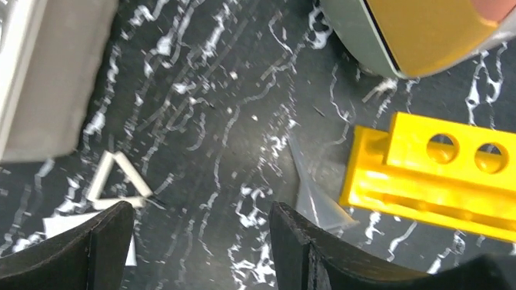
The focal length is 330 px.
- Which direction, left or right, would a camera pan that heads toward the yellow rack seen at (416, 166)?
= right
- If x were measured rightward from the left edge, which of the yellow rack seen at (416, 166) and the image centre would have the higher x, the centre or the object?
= the object
